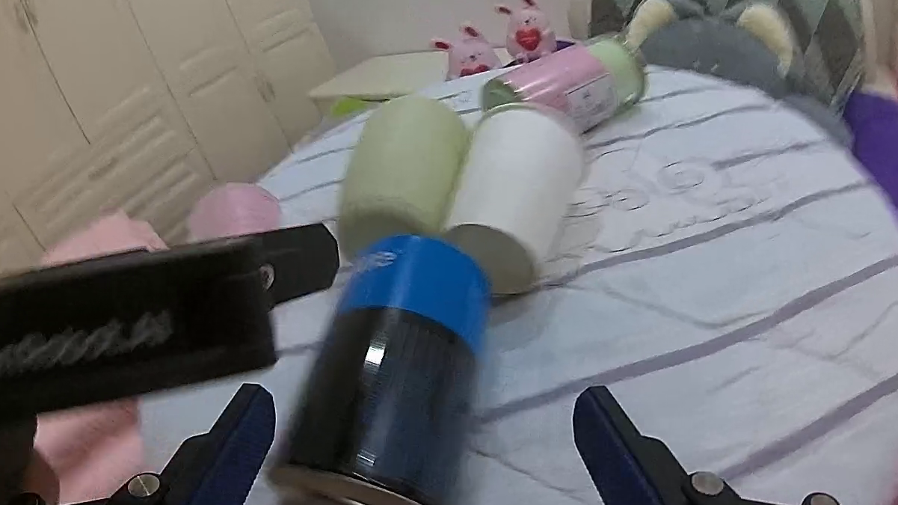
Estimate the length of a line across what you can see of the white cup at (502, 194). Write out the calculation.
Real size ≈ 5.5 cm
Edges: (459, 180), (563, 214)
Size in pixels = √((563 − 459)² + (214 − 180)²) = 109 px
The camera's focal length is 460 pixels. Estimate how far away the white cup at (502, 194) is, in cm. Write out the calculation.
Distance = focal length × real size ÷ size in pixels = 460 × 5.5 ÷ 109 = 23.2 cm
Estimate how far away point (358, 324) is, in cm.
15.5
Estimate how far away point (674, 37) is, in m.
0.714
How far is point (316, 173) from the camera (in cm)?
41.5
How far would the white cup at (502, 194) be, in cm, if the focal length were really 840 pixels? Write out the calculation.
Distance = focal length × real size ÷ size in pixels = 840 × 5.5 ÷ 109 = 42.4 cm
